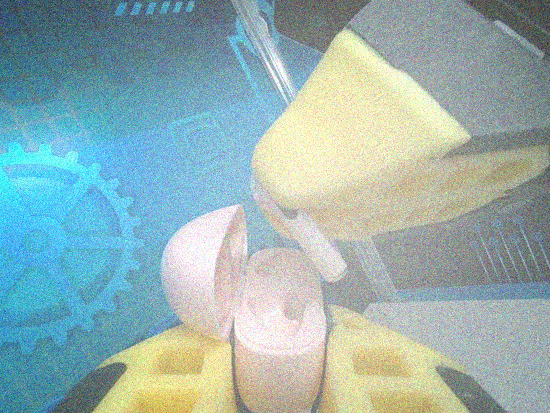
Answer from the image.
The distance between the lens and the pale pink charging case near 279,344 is 0.071 meters.
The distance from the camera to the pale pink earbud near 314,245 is 0.072 meters.
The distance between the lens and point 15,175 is 0.464 meters.
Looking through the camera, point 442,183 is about 0.076 meters away.
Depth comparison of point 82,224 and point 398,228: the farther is point 82,224.
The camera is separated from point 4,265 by 0.434 meters.
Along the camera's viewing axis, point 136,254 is 0.540 meters out.
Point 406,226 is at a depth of 0.095 meters.
